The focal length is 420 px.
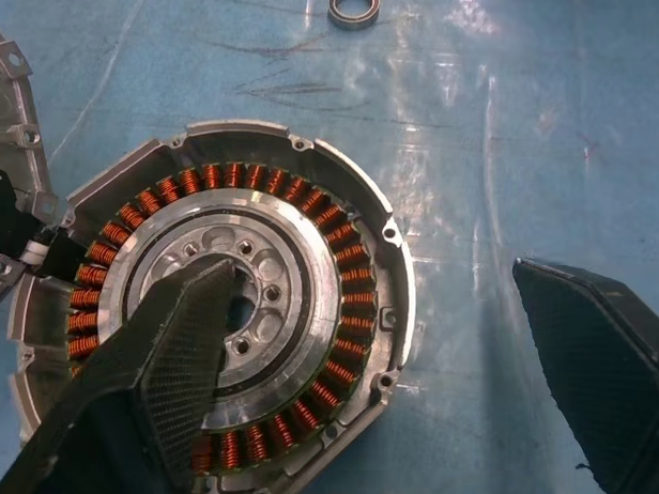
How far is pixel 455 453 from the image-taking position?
11.1 centimetres

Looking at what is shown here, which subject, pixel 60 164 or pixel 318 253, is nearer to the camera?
pixel 318 253

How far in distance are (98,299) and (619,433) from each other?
11.2 cm

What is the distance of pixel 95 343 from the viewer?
10.4cm

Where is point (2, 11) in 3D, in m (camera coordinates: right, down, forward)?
(-0.139, -0.101, 0.179)

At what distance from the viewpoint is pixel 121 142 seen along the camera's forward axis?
0.495 ft

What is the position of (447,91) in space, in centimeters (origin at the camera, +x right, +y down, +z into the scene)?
(4.3, -5.6, 15.1)

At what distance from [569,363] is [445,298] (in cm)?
4.9

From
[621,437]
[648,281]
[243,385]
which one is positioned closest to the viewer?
[621,437]

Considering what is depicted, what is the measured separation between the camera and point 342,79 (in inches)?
6.12

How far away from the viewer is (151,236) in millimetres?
110

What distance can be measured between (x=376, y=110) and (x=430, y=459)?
11.2 centimetres

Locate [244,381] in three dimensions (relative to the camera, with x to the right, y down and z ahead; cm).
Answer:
(-1.9, 3.1, 9.7)

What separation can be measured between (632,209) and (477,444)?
91 mm

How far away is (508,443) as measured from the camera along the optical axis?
111mm

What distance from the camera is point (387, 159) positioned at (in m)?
0.14

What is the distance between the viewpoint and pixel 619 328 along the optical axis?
6.5 cm

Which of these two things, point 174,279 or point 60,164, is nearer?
point 174,279

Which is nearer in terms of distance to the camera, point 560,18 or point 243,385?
point 243,385

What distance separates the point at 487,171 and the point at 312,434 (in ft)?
0.32

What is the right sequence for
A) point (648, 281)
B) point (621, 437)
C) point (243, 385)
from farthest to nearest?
point (648, 281), point (243, 385), point (621, 437)

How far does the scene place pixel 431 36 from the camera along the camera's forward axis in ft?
0.53

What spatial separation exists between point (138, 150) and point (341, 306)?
0.227ft
